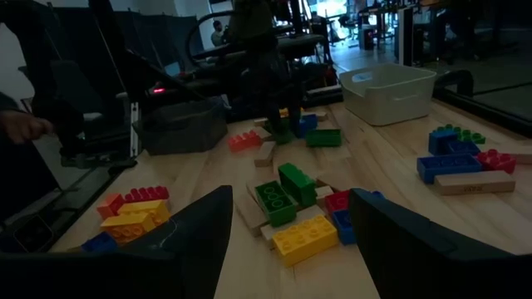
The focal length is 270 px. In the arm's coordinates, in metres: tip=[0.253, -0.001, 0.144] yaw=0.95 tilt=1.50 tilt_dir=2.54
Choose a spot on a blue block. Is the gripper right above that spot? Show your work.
Blue block: pixel (447, 164)
Spot straight below the gripper: below the image
Offset right in the image ≈ 0.194 m
Offset up in the image ≈ 0.216 m
Image right, in the arm's axes = (cos(yaw), sin(yaw)) = (cos(0.95), sin(0.95)) = (0.582, 0.813)
Image up, in the arm's axes = (-sin(yaw), cos(yaw)) = (-0.813, 0.582)
Move = offset right × image right + offset up × image up = 0.194 × (0.582, 0.813) + 0.216 × (-0.813, 0.582) = (-0.063, 0.283) m
Goal = tip + move = (0.253, -0.001) + (-0.063, 0.283) = (0.190, 0.282) m
Length of the move = √((-0.063)² + 0.283²) = 0.290 m
Lined up (within 0.02 m)? 0.290 ≥ 0.02, so no
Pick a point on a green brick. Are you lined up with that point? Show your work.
Green brick: pixel (278, 207)
Spot straight below the gripper: below the image
Offset right in the image ≈ -0.027 m
Offset up in the image ≈ 0.163 m
Image right, in the arm's axes = (cos(yaw), sin(yaw)) = (cos(0.95), sin(0.95)) = (0.582, 0.813)
Image up, in the arm's axes = (-sin(yaw), cos(yaw)) = (-0.813, 0.582)
Move = offset right × image right + offset up × image up = -0.027 × (0.582, 0.813) + 0.163 × (-0.813, 0.582) = (-0.148, 0.073) m
Goal = tip + move = (0.253, -0.001) + (-0.148, 0.073) = (0.105, 0.072) m
Length of the move = √((-0.148)² + 0.073²) = 0.165 m
Lined up (within 0.02 m)? 0.165 ≥ 0.02, so no
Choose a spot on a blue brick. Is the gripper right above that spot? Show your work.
Blue brick: pixel (102, 243)
Spot straight below the gripper: below the image
Offset right in the image ≈ -0.272 m
Offset up in the image ≈ 0.185 m
Image right, in the arm's axes = (cos(yaw), sin(yaw)) = (cos(0.95), sin(0.95)) = (0.582, 0.813)
Image up, in the arm's axes = (-sin(yaw), cos(yaw)) = (-0.813, 0.582)
Move = offset right × image right + offset up × image up = -0.272 × (0.582, 0.813) + 0.185 × (-0.813, 0.582) = (-0.309, -0.113) m
Goal = tip + move = (0.253, -0.001) + (-0.309, -0.113) = (-0.056, -0.114) m
Length of the move = √((-0.309)² + (-0.113)²) = 0.329 m
Lined up (within 0.02 m)? 0.329 ≥ 0.02, so no
